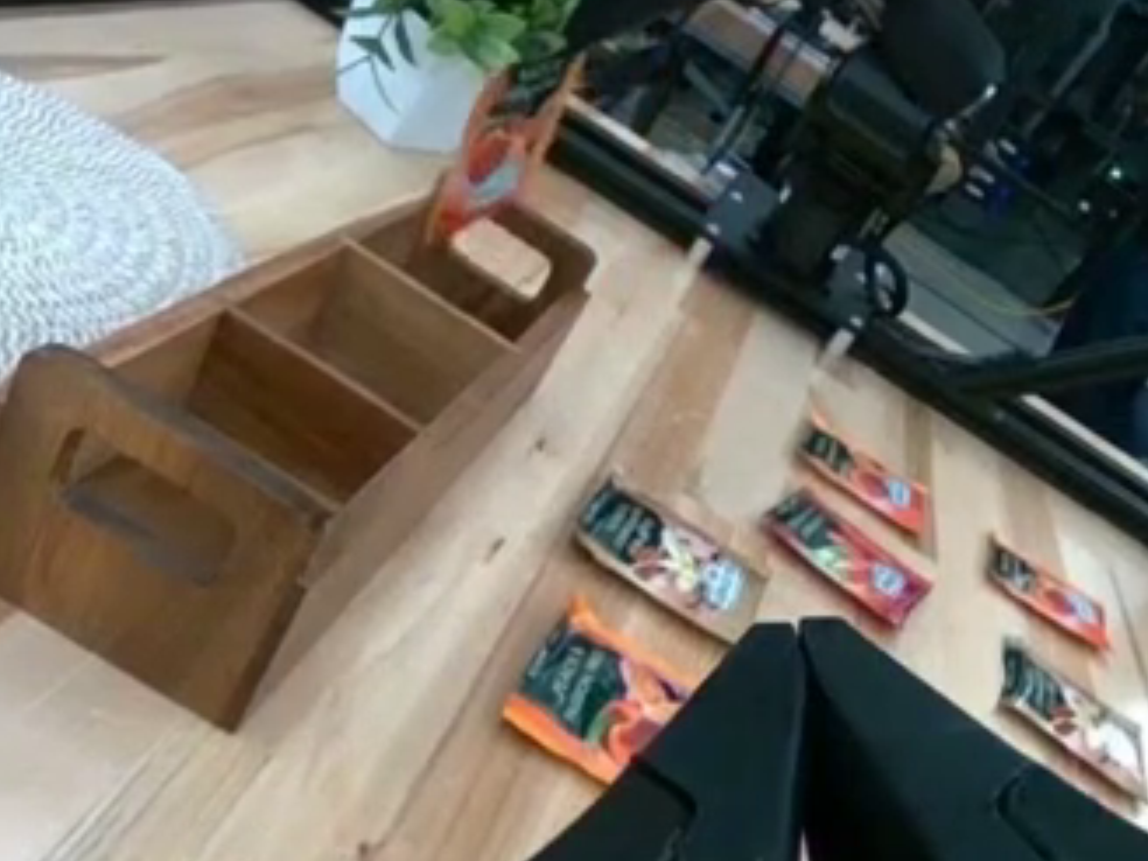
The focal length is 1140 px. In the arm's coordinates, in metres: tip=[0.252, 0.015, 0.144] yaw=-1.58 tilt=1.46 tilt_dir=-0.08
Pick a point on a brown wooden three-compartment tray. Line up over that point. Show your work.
Brown wooden three-compartment tray: pixel (215, 463)
Going straight down, the gripper lands: below the image
Gap right in the image ≈ -0.075 m
Gap up in the image ≈ 0.125 m
Image right, in the arm's axes = (cos(yaw), sin(yaw)) = (cos(-1.58), sin(-1.58)) = (-0.009, -1.000)
Image up, in the arm's axes = (-sin(yaw), cos(yaw)) = (1.000, -0.009)
Move = gap right * image right + gap up * image up = -0.075 * (-0.009, -1.000) + 0.125 * (1.000, -0.009) = (0.126, 0.074) m
New position = tip + move = (0.252, 0.015) + (0.126, 0.074) = (0.378, 0.089) m
Length of the move = sqrt(0.126^2 + 0.074^2) = 0.146 m
Lined up before moving (within 0.02 m)? 0.146 >= 0.02, so no
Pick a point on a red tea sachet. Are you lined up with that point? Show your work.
Red tea sachet: pixel (883, 586)
Going straight down, the gripper lands: below the image
Gap right in the image ≈ 0.168 m
Gap up in the image ≈ 0.340 m
Image right, in the arm's axes = (cos(yaw), sin(yaw)) = (cos(-1.58), sin(-1.58)) = (-0.009, -1.000)
Image up, in the arm's axes = (-sin(yaw), cos(yaw)) = (1.000, -0.009)
Move = gap right * image right + gap up * image up = 0.168 * (-0.009, -1.000) + 0.340 * (1.000, -0.009) = (0.338, -0.171) m
New position = tip + move = (0.252, 0.015) + (0.338, -0.171) = (0.590, -0.156) m
Length of the move = sqrt(0.338^2 + (-0.171)^2) = 0.379 m
Lined up (within 0.02 m)? 0.379 >= 0.02, so no
